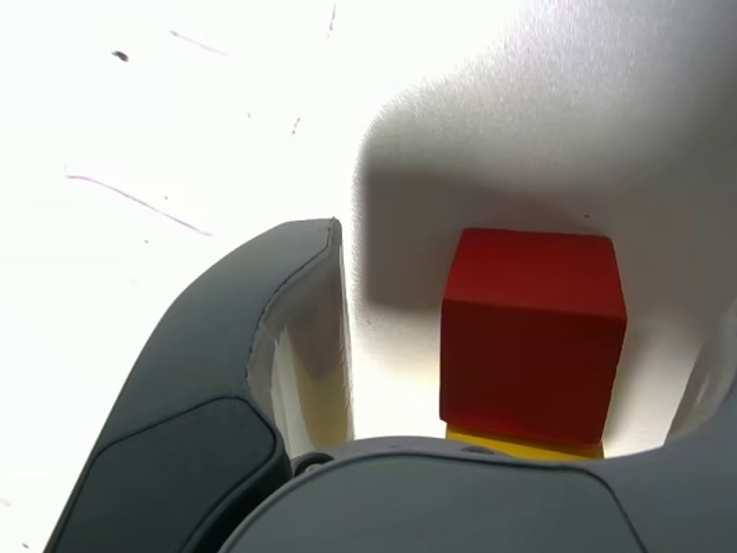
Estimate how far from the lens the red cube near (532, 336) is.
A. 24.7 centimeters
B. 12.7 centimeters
B
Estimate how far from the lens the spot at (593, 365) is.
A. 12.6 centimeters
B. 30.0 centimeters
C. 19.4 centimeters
A
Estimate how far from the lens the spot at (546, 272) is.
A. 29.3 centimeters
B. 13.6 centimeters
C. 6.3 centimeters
B
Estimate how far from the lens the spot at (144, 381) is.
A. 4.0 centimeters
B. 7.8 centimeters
B
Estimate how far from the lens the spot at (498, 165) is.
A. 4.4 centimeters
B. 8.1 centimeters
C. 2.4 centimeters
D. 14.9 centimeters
D
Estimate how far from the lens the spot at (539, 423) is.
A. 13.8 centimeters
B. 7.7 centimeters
A
